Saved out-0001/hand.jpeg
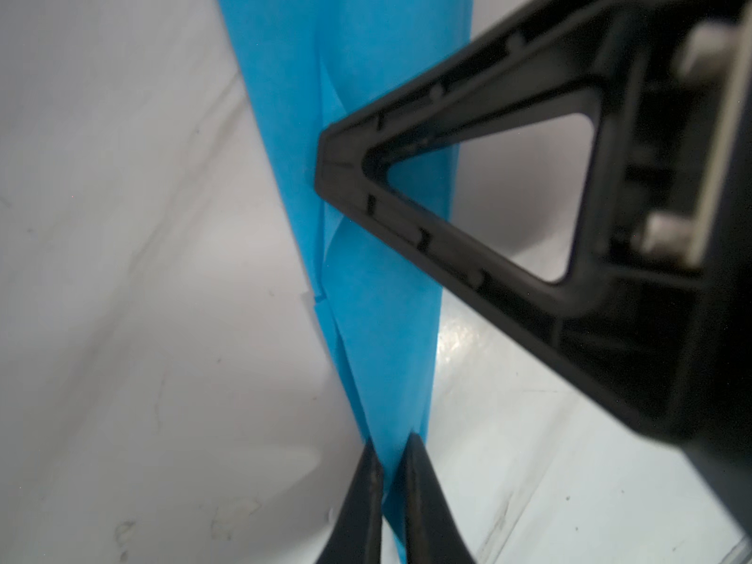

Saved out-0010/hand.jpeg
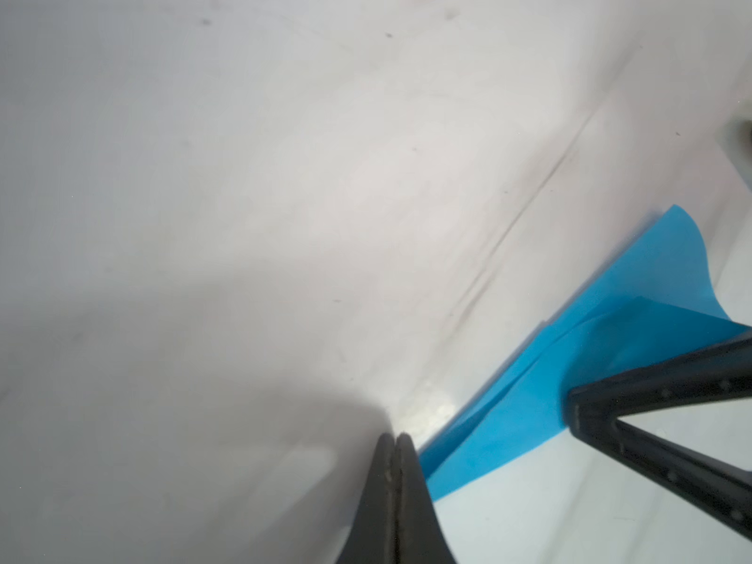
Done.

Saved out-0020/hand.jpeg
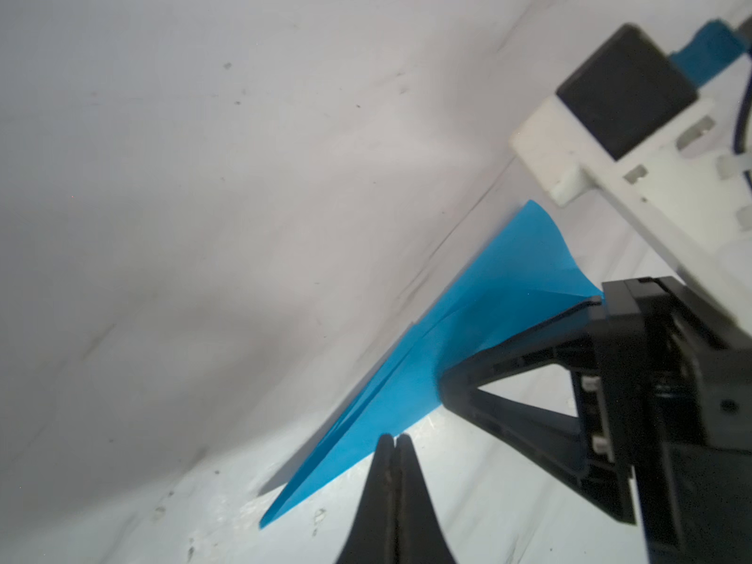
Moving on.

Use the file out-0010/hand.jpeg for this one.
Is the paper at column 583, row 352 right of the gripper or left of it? From what I can see, right.
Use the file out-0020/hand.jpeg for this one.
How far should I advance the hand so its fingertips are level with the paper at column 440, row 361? I'd say 64 millimetres.
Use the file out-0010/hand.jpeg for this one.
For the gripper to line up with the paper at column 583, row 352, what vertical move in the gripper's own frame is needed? Roughly 2 millimetres up.
